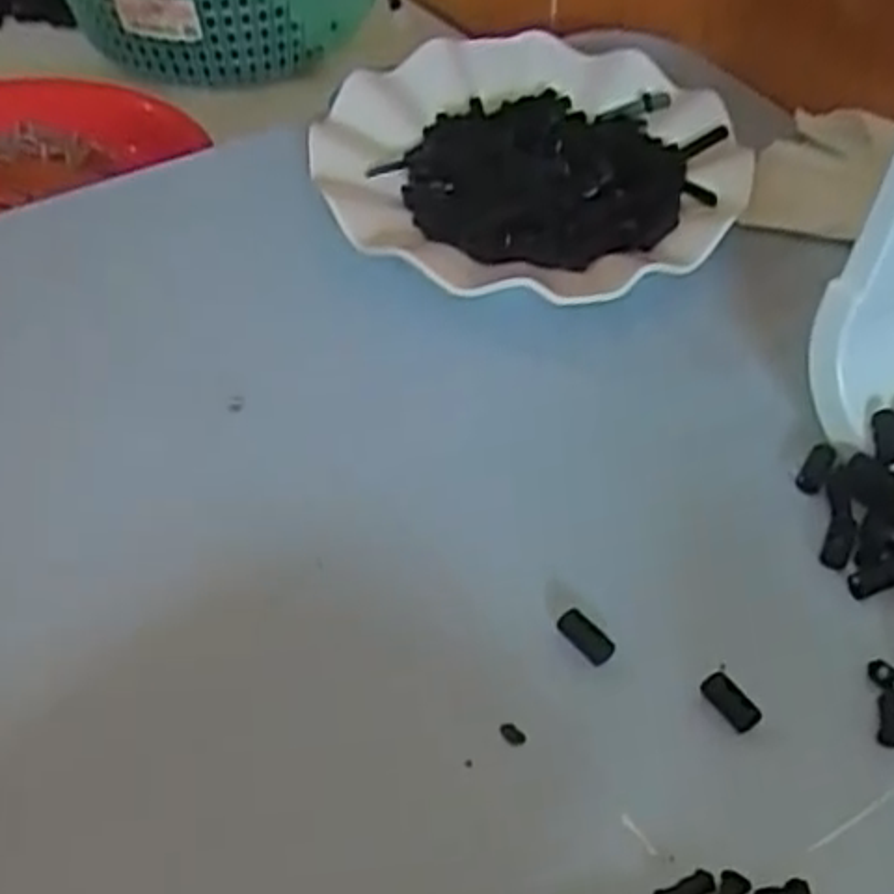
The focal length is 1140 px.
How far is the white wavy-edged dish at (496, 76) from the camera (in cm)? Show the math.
Opposite edges: (308, 146), (753, 185)
True size ~ 18.9 cm
Size in the image = sqrt((753 - 308)**2 + (185 - 146)**2) = 447 px
Depth = focal length * true size / size in the image = 1140 * 18.9 / 447 = 48.2 cm
